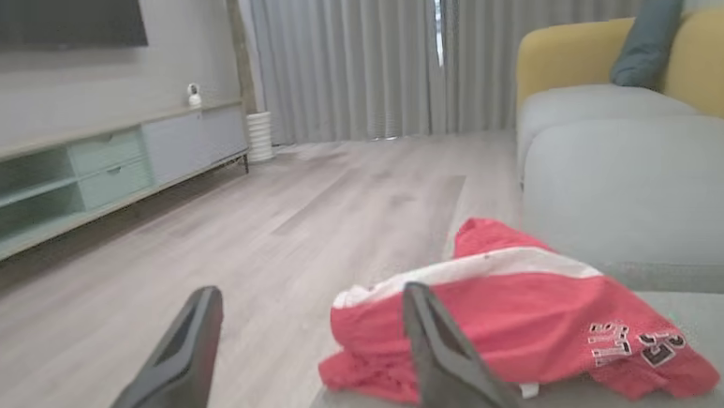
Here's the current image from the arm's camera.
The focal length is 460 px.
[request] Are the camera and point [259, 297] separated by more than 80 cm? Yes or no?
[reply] Yes.
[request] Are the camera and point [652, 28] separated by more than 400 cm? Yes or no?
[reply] No.
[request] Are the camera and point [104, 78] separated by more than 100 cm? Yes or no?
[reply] Yes.
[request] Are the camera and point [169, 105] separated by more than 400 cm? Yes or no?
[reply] No.
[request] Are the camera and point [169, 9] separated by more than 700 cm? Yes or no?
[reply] No.
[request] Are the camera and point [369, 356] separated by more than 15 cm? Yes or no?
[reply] Yes.
